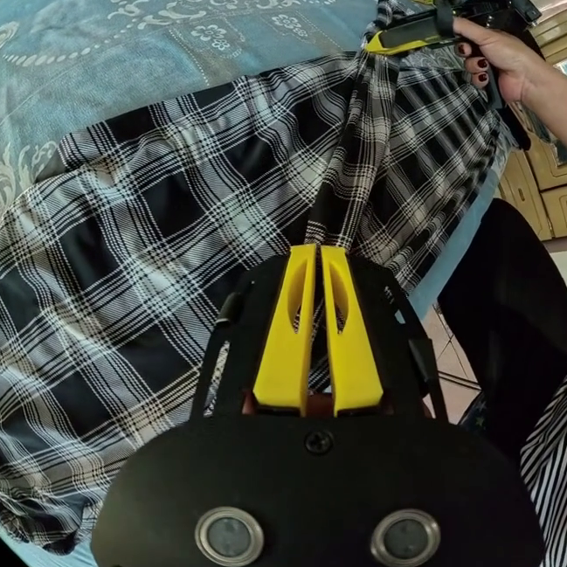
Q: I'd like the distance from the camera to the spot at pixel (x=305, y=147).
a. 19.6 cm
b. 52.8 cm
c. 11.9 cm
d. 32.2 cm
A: a
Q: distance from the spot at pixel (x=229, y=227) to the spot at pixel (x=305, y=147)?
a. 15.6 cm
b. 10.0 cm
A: b
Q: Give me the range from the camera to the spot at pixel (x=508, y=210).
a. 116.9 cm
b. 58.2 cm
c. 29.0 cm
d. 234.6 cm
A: c
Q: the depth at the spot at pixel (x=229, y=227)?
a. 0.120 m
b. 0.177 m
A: b
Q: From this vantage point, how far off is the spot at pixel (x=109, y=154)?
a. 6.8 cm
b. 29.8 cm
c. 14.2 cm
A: c
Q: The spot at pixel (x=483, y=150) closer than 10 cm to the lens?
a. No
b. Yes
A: a
